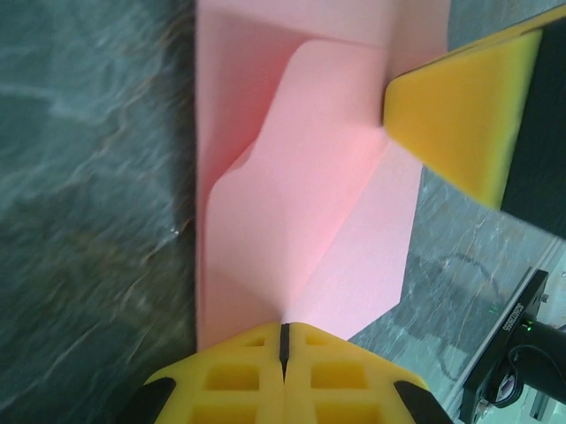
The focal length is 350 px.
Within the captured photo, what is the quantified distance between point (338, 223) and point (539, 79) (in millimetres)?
55

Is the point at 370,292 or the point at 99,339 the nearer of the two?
the point at 99,339

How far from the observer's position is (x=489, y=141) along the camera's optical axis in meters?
0.071

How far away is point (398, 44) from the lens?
96 mm

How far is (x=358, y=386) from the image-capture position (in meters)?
0.069

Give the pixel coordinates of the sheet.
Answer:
(302, 177)

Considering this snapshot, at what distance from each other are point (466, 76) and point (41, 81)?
0.249ft

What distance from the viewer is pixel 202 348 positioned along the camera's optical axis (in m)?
0.077

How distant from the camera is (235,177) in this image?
70 mm

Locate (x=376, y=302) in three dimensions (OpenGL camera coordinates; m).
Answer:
(0.037, -0.034, -0.130)

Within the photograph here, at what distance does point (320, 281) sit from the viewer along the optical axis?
10.1 cm

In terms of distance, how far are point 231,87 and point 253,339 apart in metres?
0.055

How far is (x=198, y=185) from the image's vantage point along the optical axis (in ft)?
0.215

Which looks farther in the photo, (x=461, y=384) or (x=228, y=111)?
(x=461, y=384)

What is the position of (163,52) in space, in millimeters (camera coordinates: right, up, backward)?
(-18, 25, -55)

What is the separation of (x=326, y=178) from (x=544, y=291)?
1.541 feet

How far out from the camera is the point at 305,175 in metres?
0.084

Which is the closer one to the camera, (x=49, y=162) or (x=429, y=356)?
(x=49, y=162)
